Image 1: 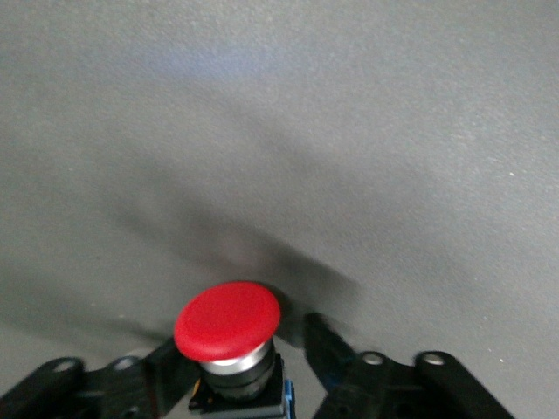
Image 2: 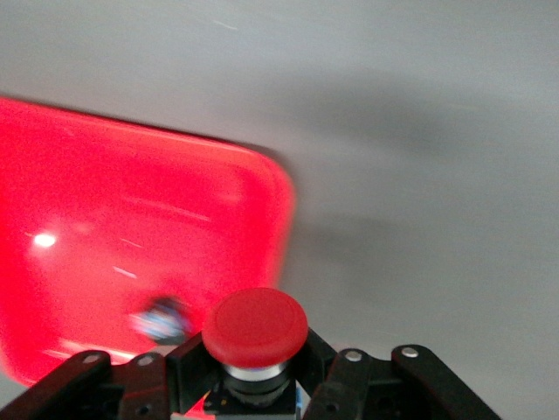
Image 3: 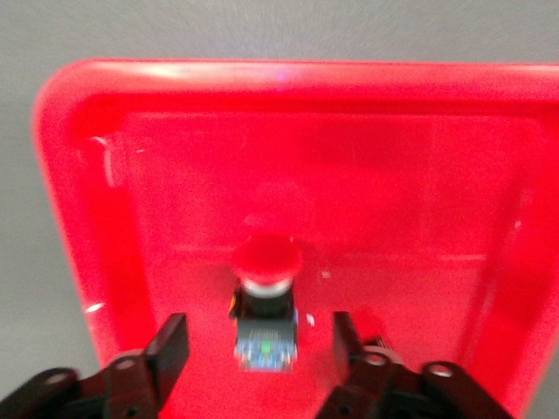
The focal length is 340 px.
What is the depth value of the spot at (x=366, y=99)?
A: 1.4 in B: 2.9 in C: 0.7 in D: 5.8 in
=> D: 5.8 in
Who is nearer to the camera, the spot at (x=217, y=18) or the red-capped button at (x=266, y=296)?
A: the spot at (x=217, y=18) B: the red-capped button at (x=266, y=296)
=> A: the spot at (x=217, y=18)
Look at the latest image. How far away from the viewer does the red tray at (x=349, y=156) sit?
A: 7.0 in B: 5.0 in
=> A: 7.0 in
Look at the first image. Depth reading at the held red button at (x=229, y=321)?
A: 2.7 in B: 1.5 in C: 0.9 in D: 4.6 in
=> D: 4.6 in
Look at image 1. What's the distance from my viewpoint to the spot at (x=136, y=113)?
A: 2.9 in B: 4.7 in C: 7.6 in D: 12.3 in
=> B: 4.7 in
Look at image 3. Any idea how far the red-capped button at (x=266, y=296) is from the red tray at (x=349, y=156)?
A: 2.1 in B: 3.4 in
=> B: 3.4 in
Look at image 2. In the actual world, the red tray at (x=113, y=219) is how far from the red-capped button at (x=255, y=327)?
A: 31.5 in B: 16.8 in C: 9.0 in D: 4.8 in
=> C: 9.0 in
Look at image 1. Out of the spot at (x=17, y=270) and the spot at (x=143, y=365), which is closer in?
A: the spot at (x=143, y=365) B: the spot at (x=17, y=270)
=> A: the spot at (x=143, y=365)
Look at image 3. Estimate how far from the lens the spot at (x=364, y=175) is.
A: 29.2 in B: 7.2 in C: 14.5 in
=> B: 7.2 in
